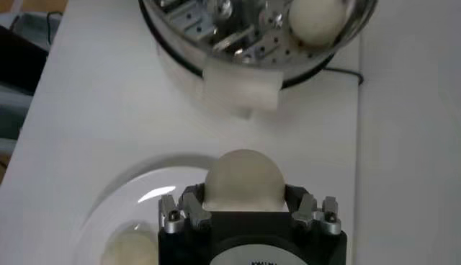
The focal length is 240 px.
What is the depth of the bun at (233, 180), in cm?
23.7
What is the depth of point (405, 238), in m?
0.344
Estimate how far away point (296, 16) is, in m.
0.305
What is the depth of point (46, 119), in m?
0.394
